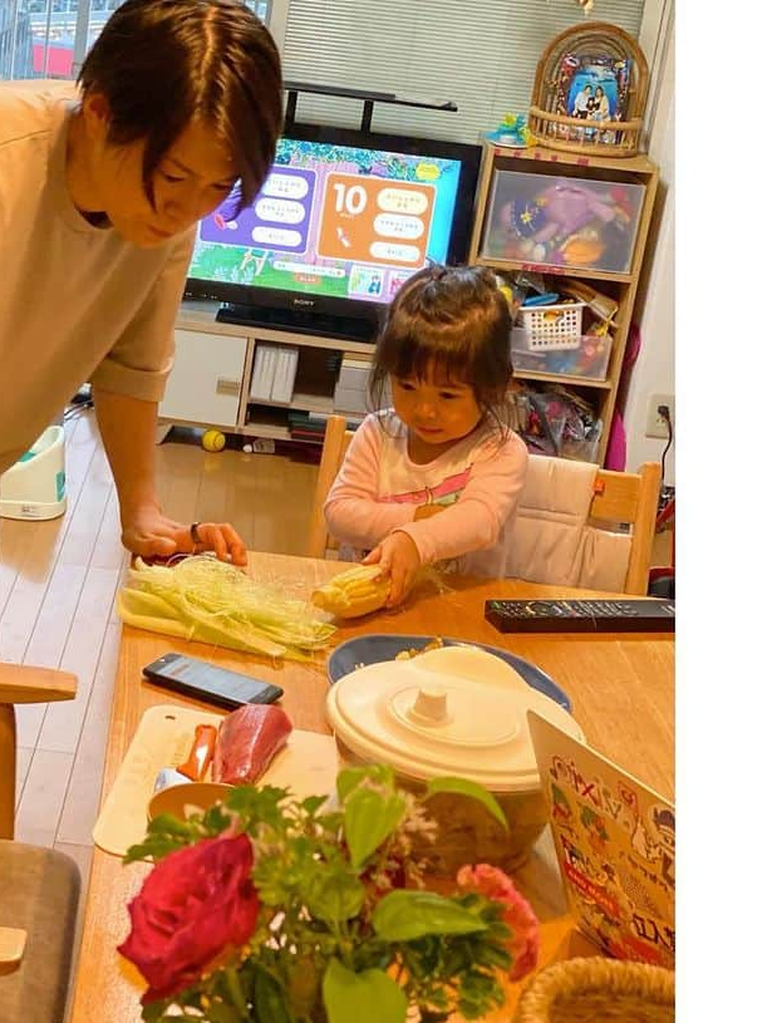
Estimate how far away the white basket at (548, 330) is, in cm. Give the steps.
Edges: (522, 324), (583, 324)
True size ≈ 18.7 cm
Size in pixels = 583 − 522 = 61 px
Focal length ≈ 1380 px
Depth = focal length × true size / size in pixels = 1380 × 18.7 / 61 = 423.0 cm
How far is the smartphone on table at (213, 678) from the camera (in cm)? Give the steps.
Edges: (149, 663), (272, 704)
True size ≈ 13.5 cm
Size in pixels = √((272 − 149)² + (704 − 663)²) = 130 px
Depth = focal length × true size / size in pixels = 1380 × 13.5 / 130 = 143.3 cm
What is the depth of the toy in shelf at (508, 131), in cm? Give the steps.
Edges: (483, 137), (533, 137)
True size ≈ 15.1 cm
Size in pixels = 533 − 483 = 50 px
Depth = focal length × true size / size in pixels = 1380 × 15.1 / 50 = 416.8 cm
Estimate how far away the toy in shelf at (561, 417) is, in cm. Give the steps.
Edges: (513, 422), (601, 422)
True size ≈ 27.1 cm
Size in pixels = 601 − 513 = 88 px
Depth = focal length × true size / size in pixels = 1380 × 27.1 / 88 = 425.0 cm
